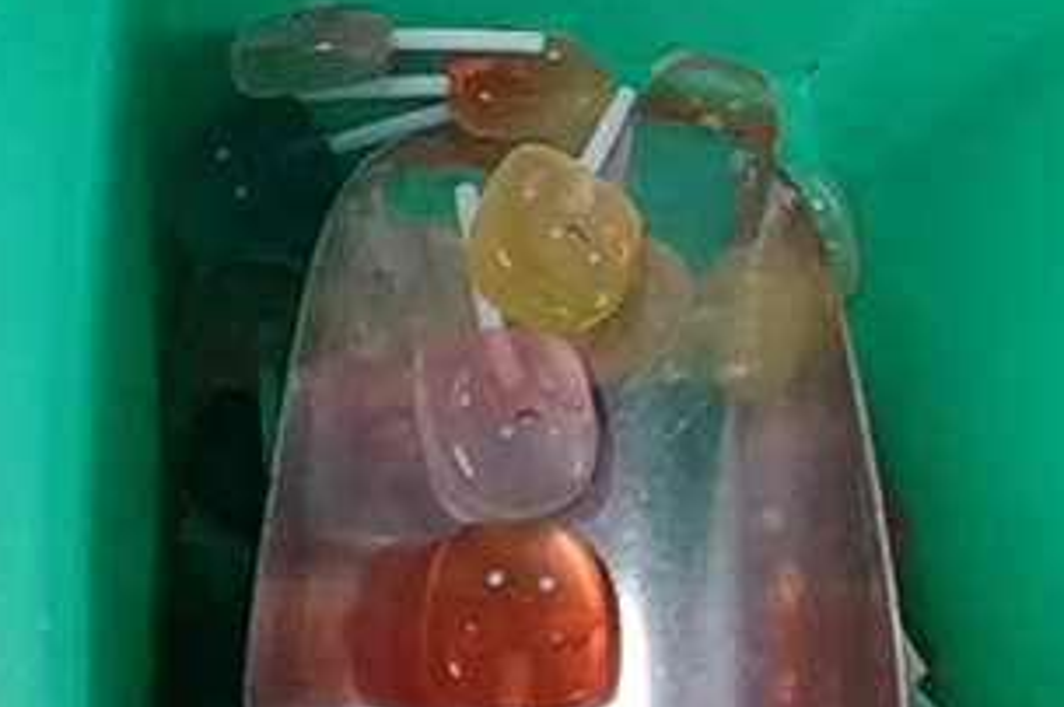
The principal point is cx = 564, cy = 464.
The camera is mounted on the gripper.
**Roughly where is the yellow candy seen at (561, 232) relative to the camera, in millimeters? Use x right, y down, z forward for the axes and give x, y, z.**
(0, -24, 123)

